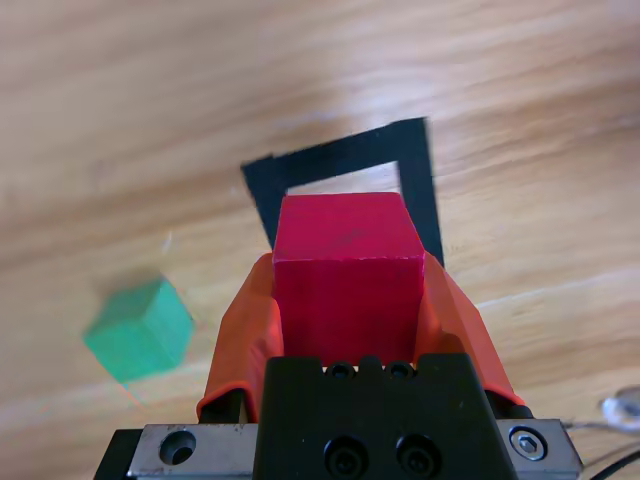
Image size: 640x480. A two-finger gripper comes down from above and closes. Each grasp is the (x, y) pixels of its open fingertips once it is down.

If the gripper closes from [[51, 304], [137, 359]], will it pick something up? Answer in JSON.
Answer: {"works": false, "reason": "slips"}

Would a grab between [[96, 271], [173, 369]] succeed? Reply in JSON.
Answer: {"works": true}

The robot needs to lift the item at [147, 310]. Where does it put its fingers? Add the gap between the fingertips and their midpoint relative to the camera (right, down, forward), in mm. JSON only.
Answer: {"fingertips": [[104, 284], [189, 352]], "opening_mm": 70, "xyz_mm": [-108, 49, 249]}

